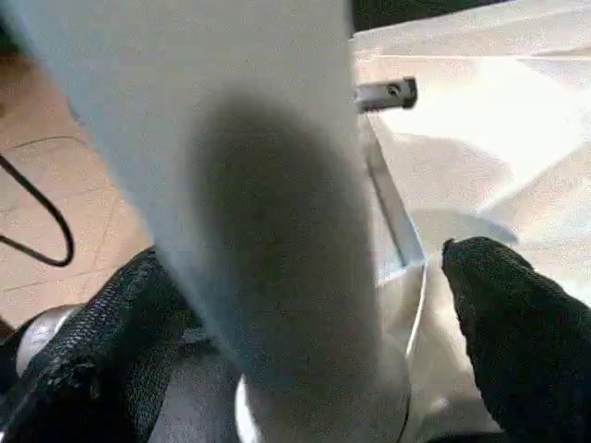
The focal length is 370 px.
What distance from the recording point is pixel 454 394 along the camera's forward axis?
151mm

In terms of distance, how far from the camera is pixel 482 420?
0.141 meters

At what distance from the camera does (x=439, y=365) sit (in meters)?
0.160

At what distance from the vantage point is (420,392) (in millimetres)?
154

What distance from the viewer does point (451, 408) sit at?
147mm

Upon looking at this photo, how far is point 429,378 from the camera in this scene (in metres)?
0.158

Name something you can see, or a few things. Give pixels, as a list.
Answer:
- leg [269,185]

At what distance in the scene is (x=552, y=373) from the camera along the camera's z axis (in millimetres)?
58
